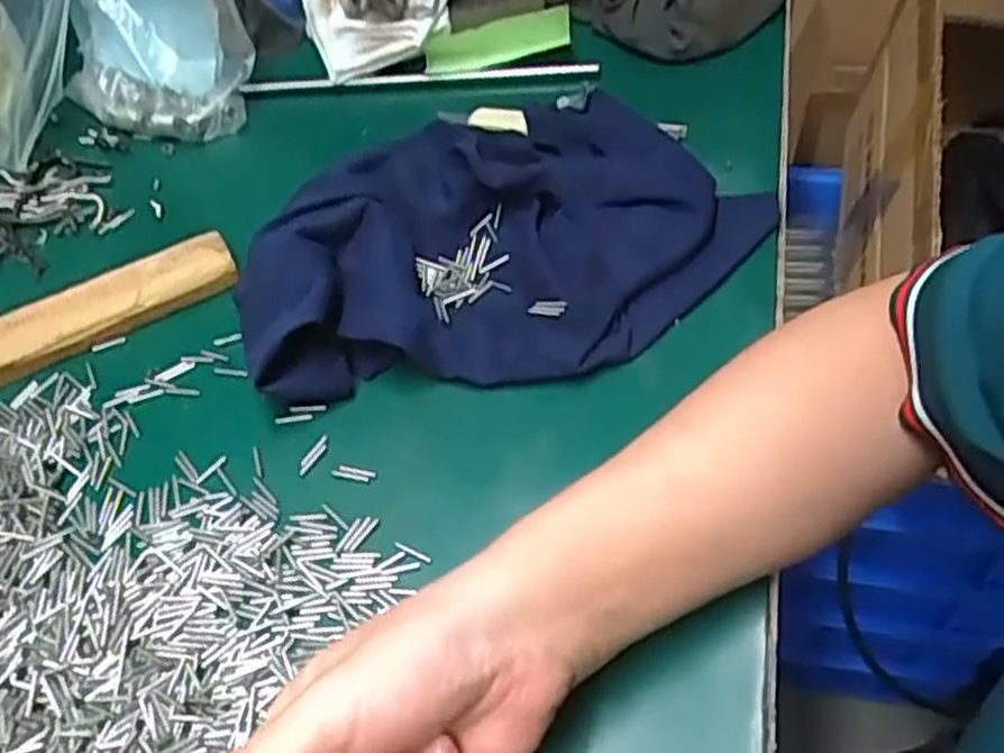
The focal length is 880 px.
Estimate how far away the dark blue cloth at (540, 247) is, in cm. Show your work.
Endpoints: (235, 302), (773, 195)
Real span: about 27.8 cm
Span in pixels = sqrt((773 - 235)^2 + (302 - 195)^2) = 549 px
Distance = focal length * real span / span in pixels = 880 * 27.8 / 549 = 44.6 cm
